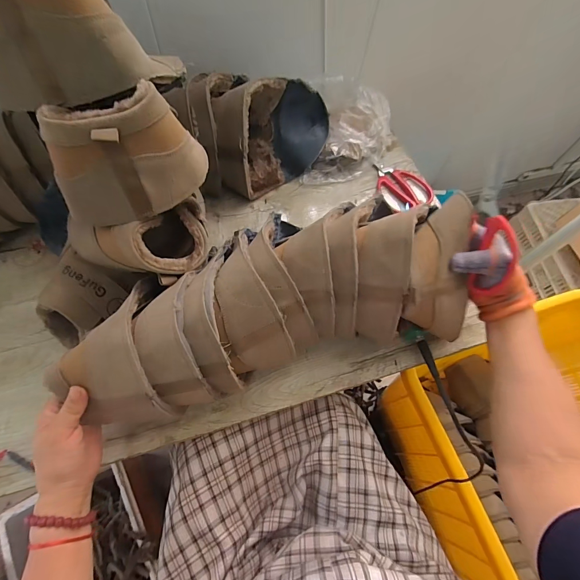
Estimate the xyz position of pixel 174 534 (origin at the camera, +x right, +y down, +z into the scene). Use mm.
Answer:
(-141, 300, 372)

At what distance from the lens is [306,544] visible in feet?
1.183

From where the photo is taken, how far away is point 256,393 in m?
0.443

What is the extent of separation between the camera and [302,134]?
62.3 cm

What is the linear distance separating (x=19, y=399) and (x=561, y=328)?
3.539ft

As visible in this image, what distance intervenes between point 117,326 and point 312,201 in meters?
0.425

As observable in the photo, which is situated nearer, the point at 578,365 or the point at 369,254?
the point at 369,254

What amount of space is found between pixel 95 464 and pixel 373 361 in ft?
1.246

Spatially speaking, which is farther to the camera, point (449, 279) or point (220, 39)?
point (220, 39)

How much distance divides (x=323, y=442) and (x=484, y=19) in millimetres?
1128

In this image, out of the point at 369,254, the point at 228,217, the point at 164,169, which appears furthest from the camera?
the point at 228,217

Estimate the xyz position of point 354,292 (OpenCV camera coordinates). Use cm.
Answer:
(7.6, 0.4, 38.7)

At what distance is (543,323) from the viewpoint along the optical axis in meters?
0.818

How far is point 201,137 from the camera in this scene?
1.686ft

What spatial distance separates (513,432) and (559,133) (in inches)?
60.82

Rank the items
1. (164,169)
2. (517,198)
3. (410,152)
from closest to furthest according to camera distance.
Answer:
1. (164,169)
2. (410,152)
3. (517,198)

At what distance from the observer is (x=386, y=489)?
0.444m

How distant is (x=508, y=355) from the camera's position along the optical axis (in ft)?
1.321

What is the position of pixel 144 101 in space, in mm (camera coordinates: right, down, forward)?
(-129, -166, 289)

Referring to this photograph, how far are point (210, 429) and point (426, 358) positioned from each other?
32.2 cm

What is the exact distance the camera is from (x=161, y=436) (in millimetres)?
408

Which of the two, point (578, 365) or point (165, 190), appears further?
point (578, 365)

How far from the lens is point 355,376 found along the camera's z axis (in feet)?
1.534
